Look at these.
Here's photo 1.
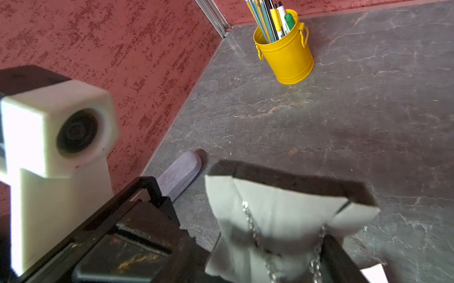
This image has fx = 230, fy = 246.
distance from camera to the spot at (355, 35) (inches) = 17.4
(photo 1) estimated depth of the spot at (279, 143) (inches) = 17.3
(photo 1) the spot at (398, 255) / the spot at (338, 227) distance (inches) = 10.5
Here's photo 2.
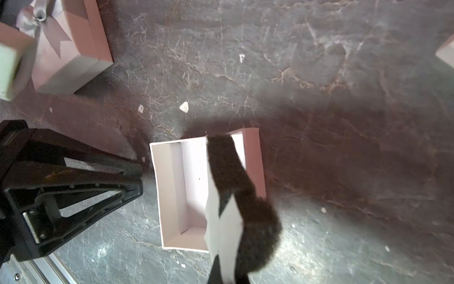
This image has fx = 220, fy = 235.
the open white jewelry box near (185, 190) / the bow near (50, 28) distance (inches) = 7.0
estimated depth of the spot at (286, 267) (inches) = 6.0
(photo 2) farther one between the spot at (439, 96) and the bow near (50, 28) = bow near (50, 28)
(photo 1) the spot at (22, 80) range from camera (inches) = 3.9
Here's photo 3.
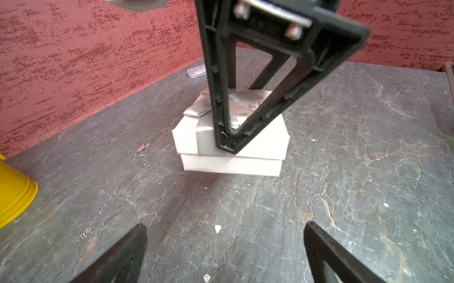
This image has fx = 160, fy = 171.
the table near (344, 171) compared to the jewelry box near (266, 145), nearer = jewelry box
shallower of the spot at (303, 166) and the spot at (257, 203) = spot at (257, 203)
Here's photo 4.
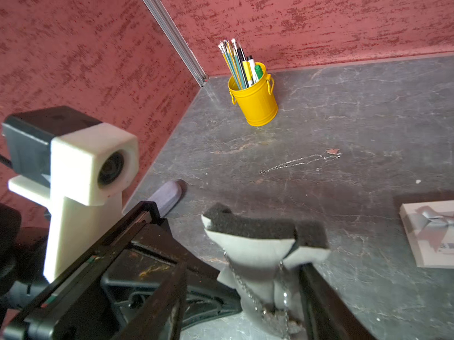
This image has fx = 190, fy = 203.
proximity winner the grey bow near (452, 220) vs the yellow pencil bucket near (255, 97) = grey bow
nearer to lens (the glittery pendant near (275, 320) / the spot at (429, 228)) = glittery pendant near (275, 320)
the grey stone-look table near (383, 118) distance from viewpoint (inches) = 14.0
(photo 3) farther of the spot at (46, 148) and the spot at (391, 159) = spot at (46, 148)
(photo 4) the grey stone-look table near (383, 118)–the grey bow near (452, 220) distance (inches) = 8.3
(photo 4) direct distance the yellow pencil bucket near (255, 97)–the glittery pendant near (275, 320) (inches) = 16.3
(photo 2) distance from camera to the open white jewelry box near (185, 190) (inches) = 7.3
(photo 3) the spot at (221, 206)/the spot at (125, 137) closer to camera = spot at (221, 206)
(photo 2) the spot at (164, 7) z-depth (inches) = 7.3
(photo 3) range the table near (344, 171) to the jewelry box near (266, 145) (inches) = 8.5
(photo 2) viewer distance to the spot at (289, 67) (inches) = 5.8
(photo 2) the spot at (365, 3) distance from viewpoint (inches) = 5.1
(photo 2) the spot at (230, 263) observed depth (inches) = 2.8
